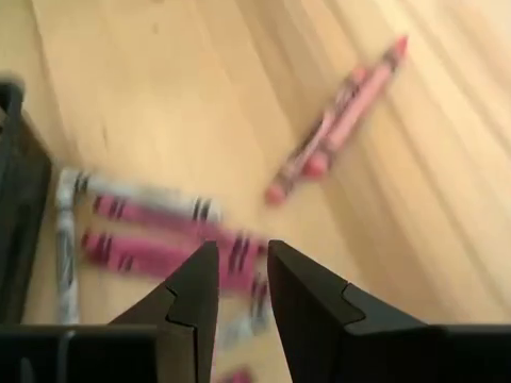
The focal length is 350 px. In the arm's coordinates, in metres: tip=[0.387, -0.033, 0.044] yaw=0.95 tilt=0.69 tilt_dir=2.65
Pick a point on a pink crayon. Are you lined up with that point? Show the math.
Pink crayon: at (115, 207)
Where the gripper would land if lowered vertically: (250, 267)
Error right in the image ≈ -0.064 m
Error up in the image ≈ 0.029 m
Image right, in the arm's axes = (cos(yaw), sin(yaw)) = (cos(0.95), sin(0.95)) = (0.582, 0.813)
Image up, in the arm's axes = (-sin(yaw), cos(yaw)) = (-0.813, 0.582)
Move = error right × image right + error up × image up = -0.064 × (0.582, 0.813) + 0.029 × (-0.813, 0.582) = (-0.061, -0.035) m
New position = tip + move = (0.387, -0.033) + (-0.061, -0.035) = (0.326, -0.068) m
Length of the move = √((-0.061)² + (-0.035)²) = 0.070 m
Lined up (within 0.02 m)? 0.070 ≥ 0.02, so no
